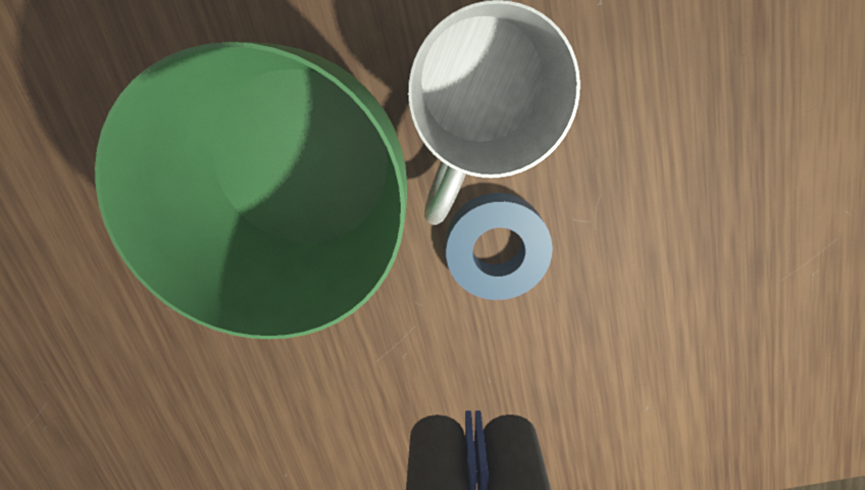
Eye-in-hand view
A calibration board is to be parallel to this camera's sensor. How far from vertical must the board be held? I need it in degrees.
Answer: 69 degrees
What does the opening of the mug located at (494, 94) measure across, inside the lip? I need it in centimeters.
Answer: 7 cm
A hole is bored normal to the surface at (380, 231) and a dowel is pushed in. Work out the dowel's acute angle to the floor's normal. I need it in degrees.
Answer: 78 degrees
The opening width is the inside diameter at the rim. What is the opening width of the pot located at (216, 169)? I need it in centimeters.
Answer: 13 cm
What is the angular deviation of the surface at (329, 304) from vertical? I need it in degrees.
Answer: 2 degrees
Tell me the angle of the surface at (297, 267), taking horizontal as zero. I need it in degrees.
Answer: 75 degrees
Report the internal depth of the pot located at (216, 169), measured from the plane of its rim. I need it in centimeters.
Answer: 9 cm
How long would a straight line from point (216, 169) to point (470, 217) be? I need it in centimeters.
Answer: 15 cm
